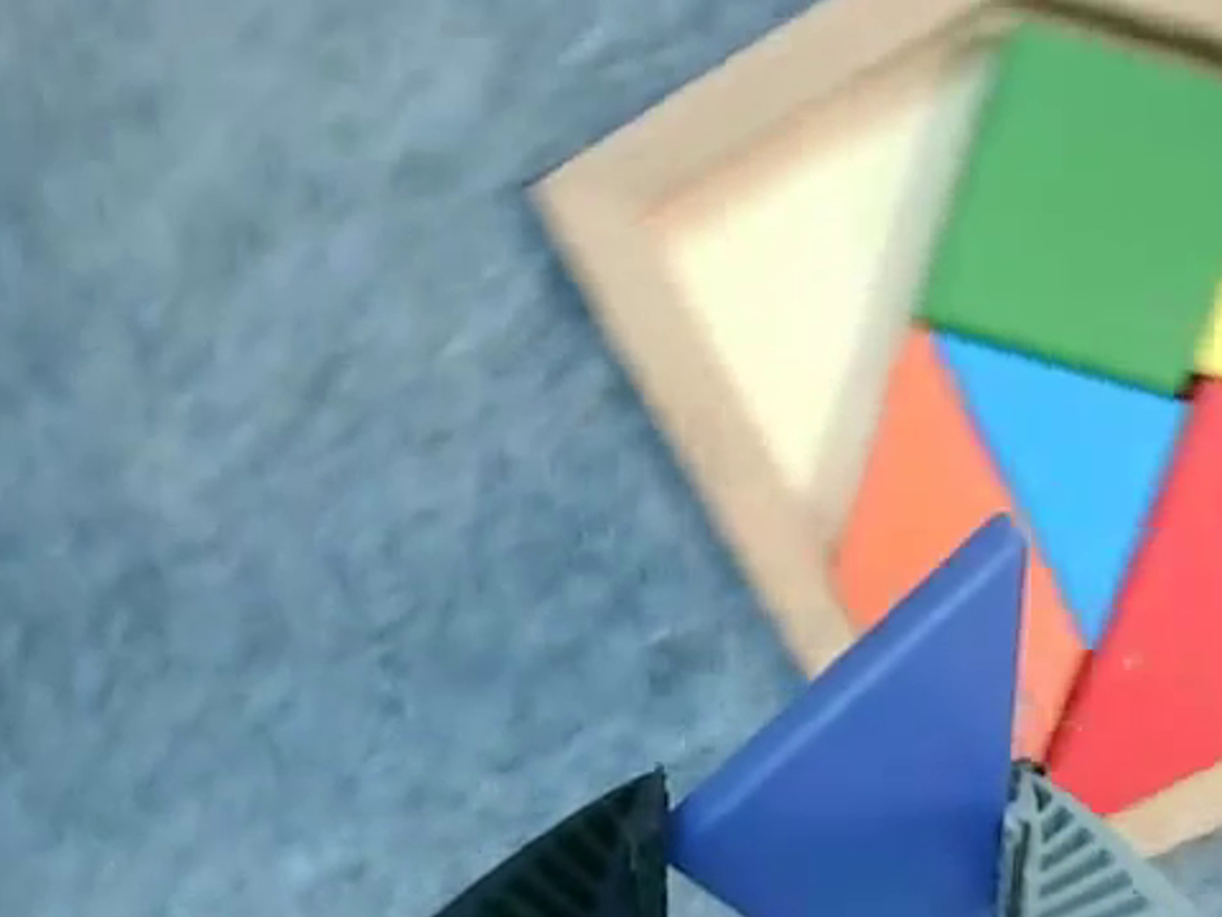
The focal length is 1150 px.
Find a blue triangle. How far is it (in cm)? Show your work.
Position in the image: (879, 826)
Edges: (715, 771), (1007, 796)
Size in pixels = √((1007 − 715)² + (796 − 771)²) = 293 px
Real size ≈ 3.2 cm
Depth = focal length × real size ÷ size in pixels = 1150 × 3.2 ÷ 293 = 12.6 cm
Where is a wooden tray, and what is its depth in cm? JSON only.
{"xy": [678, 352], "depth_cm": 15.0}
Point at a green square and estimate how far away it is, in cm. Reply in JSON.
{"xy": [1098, 202], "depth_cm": 13.6}
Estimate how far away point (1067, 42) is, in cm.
13.2
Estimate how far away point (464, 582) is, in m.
0.169
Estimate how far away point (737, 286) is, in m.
0.151
